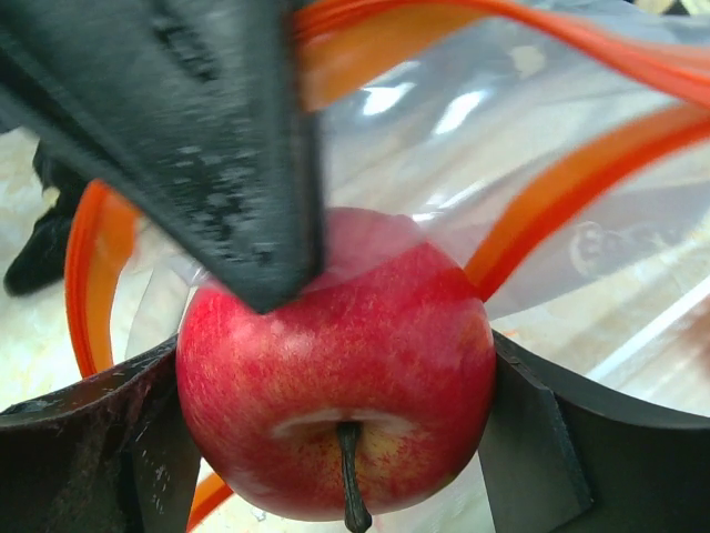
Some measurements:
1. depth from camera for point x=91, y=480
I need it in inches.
3 in.
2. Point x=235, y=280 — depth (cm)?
7 cm.
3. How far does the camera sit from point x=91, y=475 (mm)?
72 mm.
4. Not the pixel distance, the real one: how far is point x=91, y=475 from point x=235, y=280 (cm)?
4 cm.
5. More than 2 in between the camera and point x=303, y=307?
Yes.
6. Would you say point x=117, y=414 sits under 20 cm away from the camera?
Yes.
